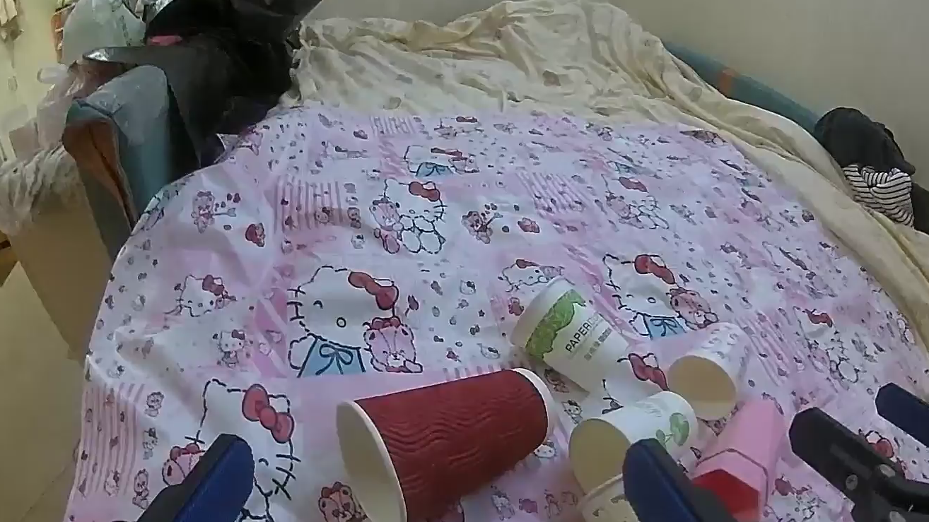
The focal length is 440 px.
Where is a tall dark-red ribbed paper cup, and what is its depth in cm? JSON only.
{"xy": [449, 449], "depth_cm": 22.5}
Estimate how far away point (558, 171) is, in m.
0.601
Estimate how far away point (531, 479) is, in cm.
28.3
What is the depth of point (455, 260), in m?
0.469
